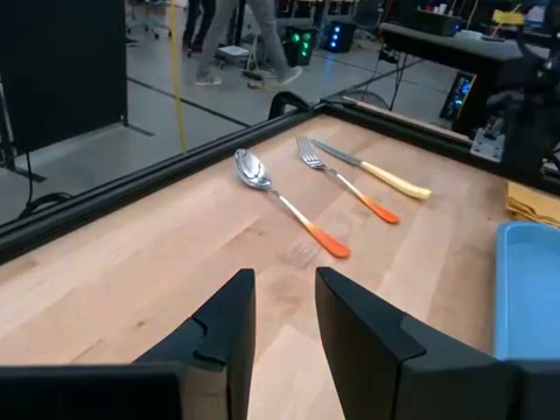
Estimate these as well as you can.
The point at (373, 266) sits 394 millimeters from the camera.
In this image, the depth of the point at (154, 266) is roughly 327 millimeters.
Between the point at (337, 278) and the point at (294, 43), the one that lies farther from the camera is the point at (294, 43).
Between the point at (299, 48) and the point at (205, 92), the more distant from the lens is the point at (299, 48).
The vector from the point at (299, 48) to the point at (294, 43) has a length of 77 millimeters.
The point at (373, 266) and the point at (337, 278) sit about 308 millimeters from each other.
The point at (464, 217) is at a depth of 526 millimeters.
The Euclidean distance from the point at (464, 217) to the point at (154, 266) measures 411 millimeters.
